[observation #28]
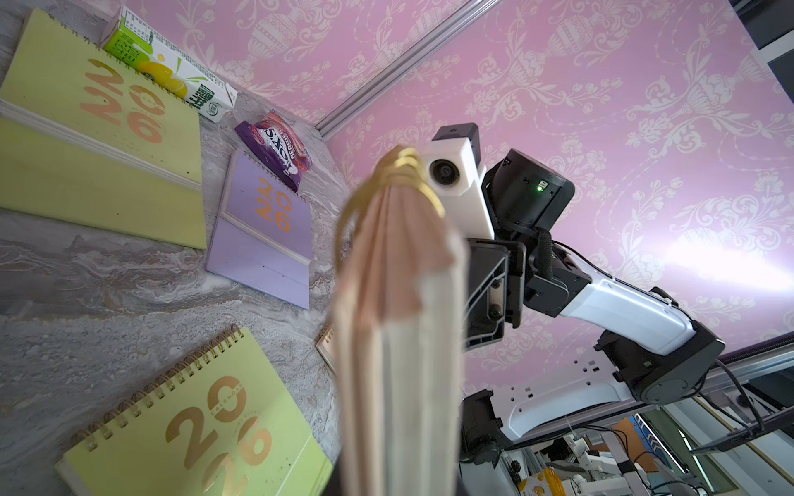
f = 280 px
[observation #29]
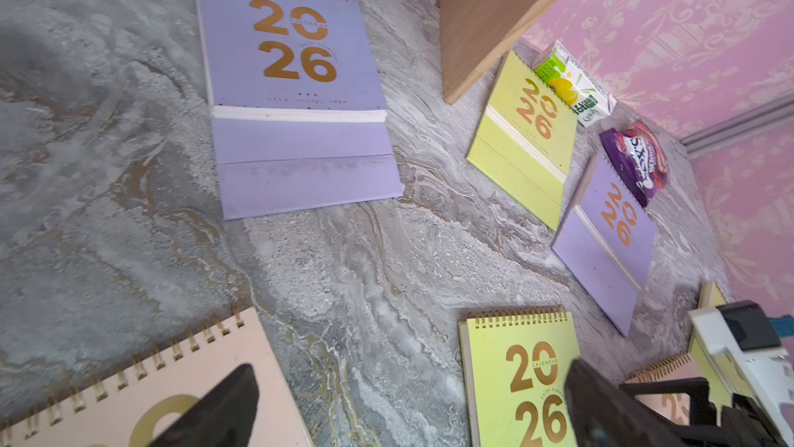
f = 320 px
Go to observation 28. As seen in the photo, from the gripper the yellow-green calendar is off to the left.
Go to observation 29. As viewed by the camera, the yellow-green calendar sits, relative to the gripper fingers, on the right.
